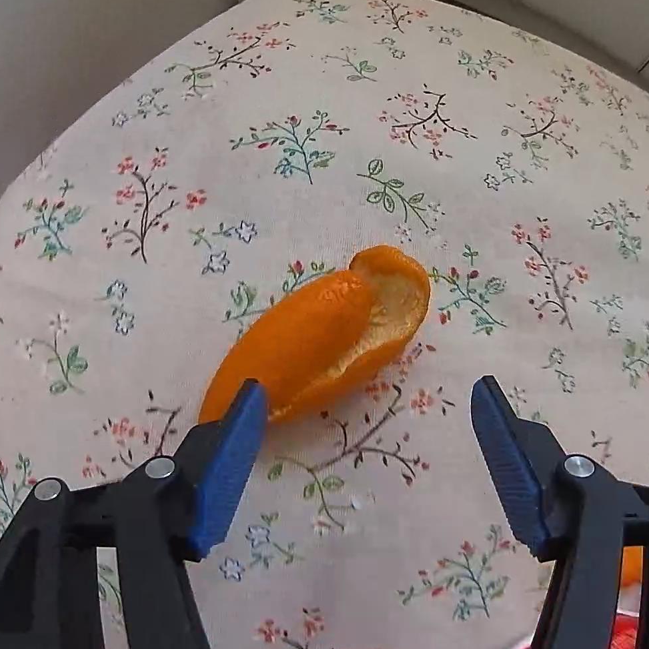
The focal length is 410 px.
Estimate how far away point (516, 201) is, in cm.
21.0
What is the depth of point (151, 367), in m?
0.142
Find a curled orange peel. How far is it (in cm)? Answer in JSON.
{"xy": [325, 337], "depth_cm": 13.3}
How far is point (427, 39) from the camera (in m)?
0.248
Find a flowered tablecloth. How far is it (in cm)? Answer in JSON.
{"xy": [444, 163], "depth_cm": 20.7}
